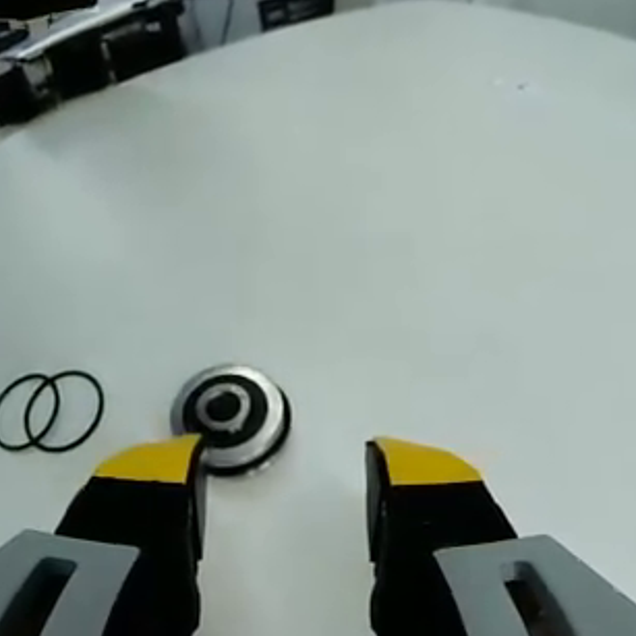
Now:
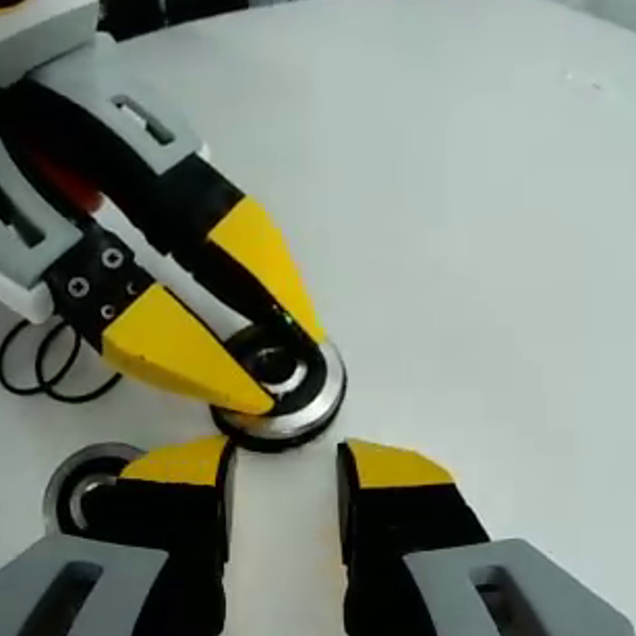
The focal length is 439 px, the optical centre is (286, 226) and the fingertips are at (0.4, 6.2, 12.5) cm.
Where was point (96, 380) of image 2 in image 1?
[79, 426]
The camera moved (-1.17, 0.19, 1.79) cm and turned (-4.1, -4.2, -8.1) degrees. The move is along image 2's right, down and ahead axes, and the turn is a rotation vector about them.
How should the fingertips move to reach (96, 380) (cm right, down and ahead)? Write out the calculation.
Match in image 1: (79, 426)
Lens distortion: too large to triangulate
Depth by eye ≈ 14.6 cm
Right of the camera ≈ -7.1 cm
Down from the camera ≈ 5.7 cm
Offset = (right, down, depth) − fingertips = (-7.1, 5.7, 14.6) − (0.4, 6.2, 12.5) = (-7.5, -0.5, 2.1) cm
Between the fingers? no
